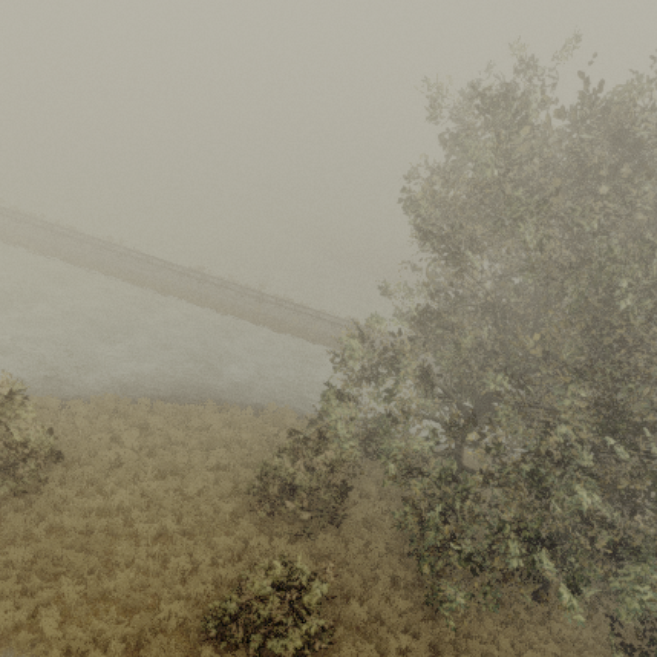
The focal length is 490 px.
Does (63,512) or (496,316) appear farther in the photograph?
(496,316)

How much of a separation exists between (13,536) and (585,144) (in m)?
16.5

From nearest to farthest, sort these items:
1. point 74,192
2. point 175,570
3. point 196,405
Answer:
point 175,570 < point 196,405 < point 74,192

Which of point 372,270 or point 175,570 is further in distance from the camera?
point 372,270

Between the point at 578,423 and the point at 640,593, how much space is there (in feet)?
13.7

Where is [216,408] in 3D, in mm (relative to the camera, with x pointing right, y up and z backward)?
(-4686, -3352, -20437)

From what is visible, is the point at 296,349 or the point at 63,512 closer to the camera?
the point at 63,512

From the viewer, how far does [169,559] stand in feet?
42.4

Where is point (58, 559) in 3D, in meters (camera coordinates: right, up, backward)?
(-6.63, -5.70, -11.91)

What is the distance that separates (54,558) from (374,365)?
34.3ft

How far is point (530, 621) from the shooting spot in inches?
596

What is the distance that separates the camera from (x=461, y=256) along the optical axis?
13.5 m

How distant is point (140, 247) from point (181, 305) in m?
12.5

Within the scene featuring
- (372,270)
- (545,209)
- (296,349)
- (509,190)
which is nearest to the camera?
(545,209)

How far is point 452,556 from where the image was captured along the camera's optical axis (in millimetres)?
13189

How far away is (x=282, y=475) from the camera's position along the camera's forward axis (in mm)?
14875

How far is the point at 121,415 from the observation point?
18099 millimetres

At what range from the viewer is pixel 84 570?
38.3 feet
